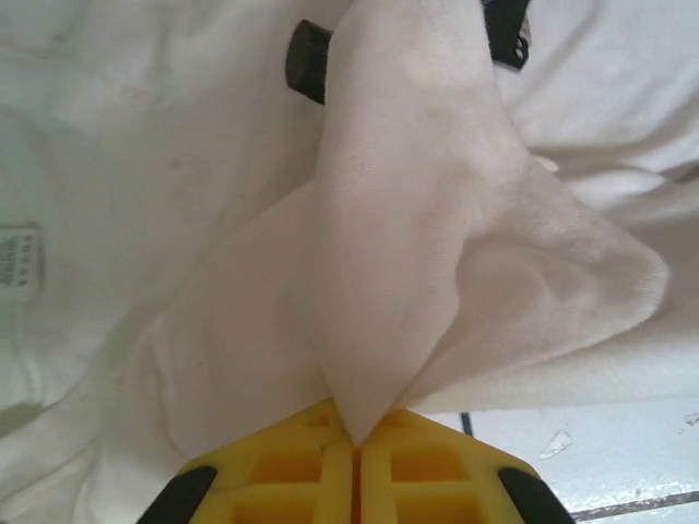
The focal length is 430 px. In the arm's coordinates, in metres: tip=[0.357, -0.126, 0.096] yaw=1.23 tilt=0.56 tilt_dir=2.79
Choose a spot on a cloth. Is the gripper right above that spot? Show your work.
Cloth: at (263, 251)
Going straight down, the gripper lands at: (352, 366)
Gap right in the image ≈ -0.033 m
Gap up in the image ≈ 0.046 m
Image right, in the arm's axes = (cos(yaw), sin(yaw)) = (cos(1.23), sin(1.23)) = (0.334, 0.942)
Image up, in the arm's axes = (-sin(yaw), cos(yaw)) = (-0.942, 0.334)
Move = gap right · image right + gap up · image up = -0.033 · (0.334, 0.942) + 0.046 · (-0.942, 0.334) = (-0.054, -0.016) m
Goal = tip + move = (0.357, -0.126) + (-0.054, -0.016) = (0.303, -0.142) m
Distance to move = √((-0.054)² + (-0.016)²) = 0.056 m
Lined up (within 0.02 m)? 0.056 ≥ 0.02, so no
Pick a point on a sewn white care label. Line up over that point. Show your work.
Sewn white care label: at (20, 242)
Going straight down, the gripper lands at: (352, 366)
Gap right in the image ≈ -0.146 m
Gap up in the image ≈ 0.053 m
Image right, in the arm's axes = (cos(yaw), sin(yaw)) = (cos(1.23), sin(1.23)) = (0.334, 0.942)
Image up, in the arm's axes = (-sin(yaw), cos(yaw)) = (-0.942, 0.334)
Move = gap right · image right + gap up · image up = -0.146 · (0.334, 0.942) + 0.053 · (-0.942, 0.334) = (-0.099, -0.120) m
Goal = tip + move = (0.357, -0.126) + (-0.099, -0.120) = (0.258, -0.246) m
Distance to move = √((-0.099)² + (-0.120)²) = 0.156 m
Lined up before the move (within 0.02 m)? 0.156 ≥ 0.02, so no
